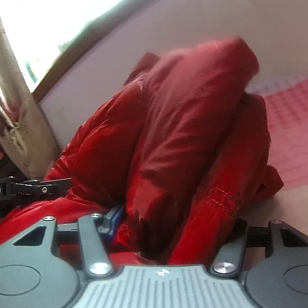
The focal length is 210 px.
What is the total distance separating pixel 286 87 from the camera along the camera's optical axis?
0.39m

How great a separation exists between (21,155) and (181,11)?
35.63 inches

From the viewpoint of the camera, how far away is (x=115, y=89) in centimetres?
70.0

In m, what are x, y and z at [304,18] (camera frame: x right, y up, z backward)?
(0.338, 0.312, -0.324)

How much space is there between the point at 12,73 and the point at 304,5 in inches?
45.93

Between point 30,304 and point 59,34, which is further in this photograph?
point 59,34

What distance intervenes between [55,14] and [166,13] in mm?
581

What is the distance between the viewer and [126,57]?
2.008ft

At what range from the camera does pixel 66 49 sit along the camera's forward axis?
69.3cm

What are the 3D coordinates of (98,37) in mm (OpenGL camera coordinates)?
(-185, 382, -613)

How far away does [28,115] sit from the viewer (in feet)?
3.00

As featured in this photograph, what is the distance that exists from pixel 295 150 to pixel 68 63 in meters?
0.78

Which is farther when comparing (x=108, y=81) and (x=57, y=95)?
(x=57, y=95)

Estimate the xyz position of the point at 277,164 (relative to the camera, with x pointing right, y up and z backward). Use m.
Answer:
(0.152, -0.012, -0.235)

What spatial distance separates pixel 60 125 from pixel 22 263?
0.98 metres

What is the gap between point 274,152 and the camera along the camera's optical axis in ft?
0.85

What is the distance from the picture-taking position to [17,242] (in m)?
0.07

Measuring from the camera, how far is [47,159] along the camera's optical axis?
0.96m

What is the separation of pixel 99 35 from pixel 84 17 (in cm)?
20.1

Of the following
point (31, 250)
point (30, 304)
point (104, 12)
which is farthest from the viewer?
point (104, 12)

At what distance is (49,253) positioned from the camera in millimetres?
63

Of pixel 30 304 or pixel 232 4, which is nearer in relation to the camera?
pixel 30 304

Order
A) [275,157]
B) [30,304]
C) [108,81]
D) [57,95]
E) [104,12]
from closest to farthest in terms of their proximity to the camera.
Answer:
[30,304] < [275,157] < [104,12] < [108,81] < [57,95]
